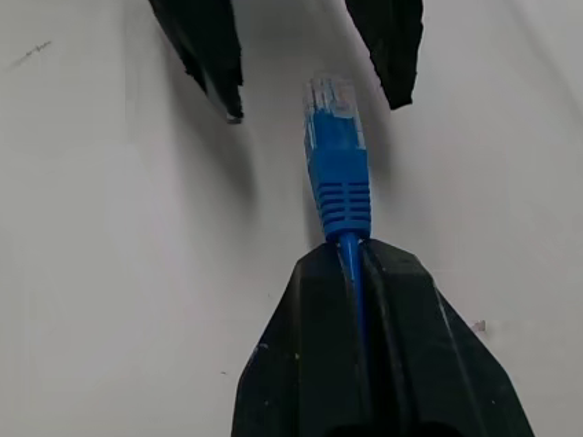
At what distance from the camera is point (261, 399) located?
0.207 ft

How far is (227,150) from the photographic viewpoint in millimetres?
163

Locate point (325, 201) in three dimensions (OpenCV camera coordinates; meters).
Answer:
(0.006, -0.003, 0.105)

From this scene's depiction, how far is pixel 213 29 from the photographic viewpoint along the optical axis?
119mm

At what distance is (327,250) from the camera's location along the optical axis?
96 mm

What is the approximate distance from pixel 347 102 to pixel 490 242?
0.070 m

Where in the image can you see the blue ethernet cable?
(340, 175)

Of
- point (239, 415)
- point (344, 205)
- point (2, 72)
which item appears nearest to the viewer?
point (239, 415)

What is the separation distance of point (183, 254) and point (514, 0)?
17.5cm

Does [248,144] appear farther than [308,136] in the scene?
Yes

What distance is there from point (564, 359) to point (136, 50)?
0.520ft

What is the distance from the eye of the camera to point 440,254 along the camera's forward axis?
0.155 m

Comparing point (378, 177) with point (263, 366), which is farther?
point (378, 177)

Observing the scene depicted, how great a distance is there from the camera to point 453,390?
0.062m

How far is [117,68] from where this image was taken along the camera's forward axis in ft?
0.568

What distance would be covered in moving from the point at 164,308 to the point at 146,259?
0.58 inches

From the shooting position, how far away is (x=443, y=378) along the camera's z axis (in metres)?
0.063

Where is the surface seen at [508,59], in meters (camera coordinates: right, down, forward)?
(0.081, -0.060, 0.202)
